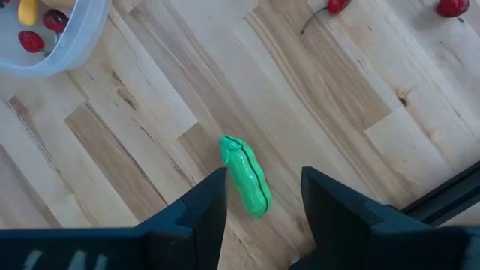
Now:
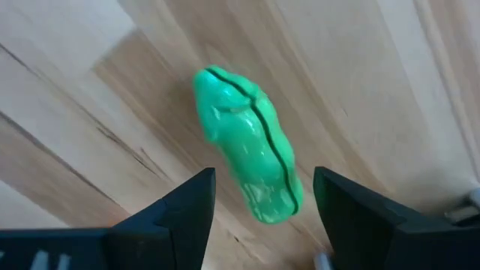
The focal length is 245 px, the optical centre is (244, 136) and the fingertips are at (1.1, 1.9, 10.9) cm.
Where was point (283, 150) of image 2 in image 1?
[257, 170]
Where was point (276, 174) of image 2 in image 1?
[254, 182]
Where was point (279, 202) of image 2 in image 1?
[257, 200]
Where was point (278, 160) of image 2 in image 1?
[255, 175]
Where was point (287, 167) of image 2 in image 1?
[259, 178]
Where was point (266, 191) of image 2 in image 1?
[251, 193]
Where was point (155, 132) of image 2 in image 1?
[201, 169]
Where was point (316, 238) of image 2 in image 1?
[290, 241]
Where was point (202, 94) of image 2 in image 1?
[222, 146]
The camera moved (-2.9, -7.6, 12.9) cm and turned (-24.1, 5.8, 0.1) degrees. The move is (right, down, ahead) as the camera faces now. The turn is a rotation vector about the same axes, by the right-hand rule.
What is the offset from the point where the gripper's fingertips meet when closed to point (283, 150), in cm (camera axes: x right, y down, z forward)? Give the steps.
Match in image 1: (257, 170)
Lens distortion: small
With the camera's turn undone = (257, 170) rotated by (24.1, -5.8, -0.1) degrees = (232, 65)
Shift in y = 65 - 150 = -85 px
Pixels from centre = 65 - 136 = -71 px
Depth = (focal length × move down - pixels from centre × move ahead) / shift = (245 × (-7.6) - (-71) × 12.9) / (-85) = (-1862 - (-915.9)) / (-85) = -946.1 / (-85) = 11.1 cm
Right of the camera = (x - centre x) × depth / focal length = (283 - 244) × 11.1 / 245 = 1.8 cm
Down from the camera = (y - centre y) × depth / focal length = (150 - 136) × 11.1 / 245 = 0.6 cm
From the fingertips = (right, down, depth) - fingertips = (1.8, 0.6, 11.1) - (1.1, 1.9, 10.9) = (0.7, -1.3, 0.2) cm
Would the fingertips close on that exact spot? maybe
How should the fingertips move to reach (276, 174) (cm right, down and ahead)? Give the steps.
Match in image 1: (254, 182)
Lens distortion: small
With the camera's turn undone = (254, 182) rotated by (24.1, -5.8, -0.1) degrees = (229, 77)
Shift in y = 77 - 174 = -97 px
Pixels from centre = 77 - 136 = -59 px
Depth = (focal length × move down - pixels from centre × move ahead) / shift = (245 × (-7.6) - (-59) × 12.9) / (-97) = (-1862 - (-761.1)) / (-97) = -1100.9 / (-97) = 11.3 cm
Right of the camera = (x - centre x) × depth / focal length = (276 - 244) × 11.3 / 245 = 1.5 cm
Down from the camera = (y - centre y) × depth / focal length = (174 - 136) × 11.3 / 245 = 1.8 cm
From the fingertips = (right, down, depth) - fingertips = (1.5, 1.8, 11.3) - (1.1, 1.9, 10.9) = (0.4, -0.1, 0.4) cm
Would the fingertips close on that exact spot? yes
